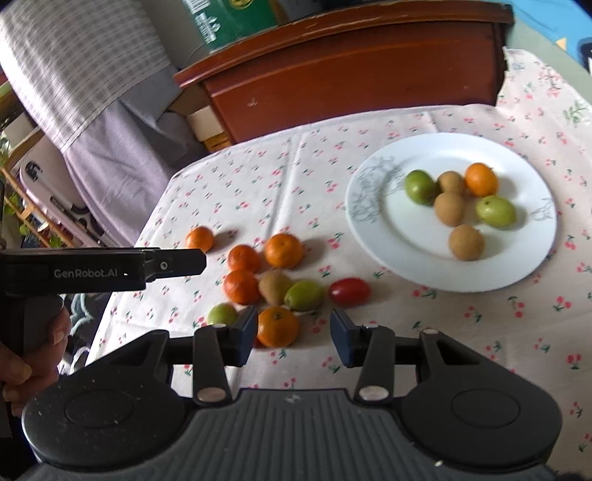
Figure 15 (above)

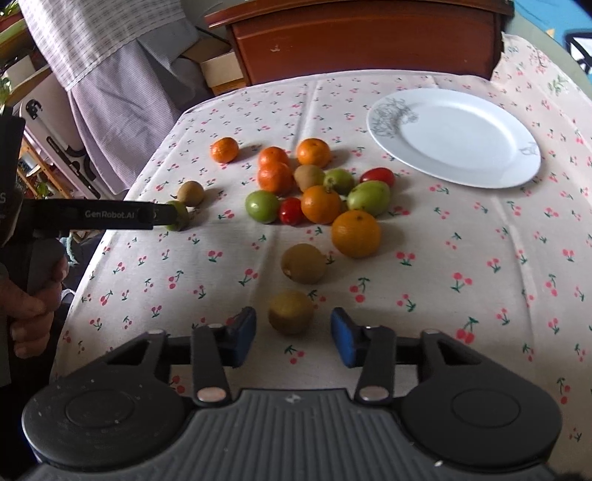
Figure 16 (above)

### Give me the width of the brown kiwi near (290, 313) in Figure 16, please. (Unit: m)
~0.028 meters

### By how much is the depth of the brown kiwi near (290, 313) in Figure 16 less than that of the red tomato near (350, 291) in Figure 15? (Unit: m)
0.037 meters

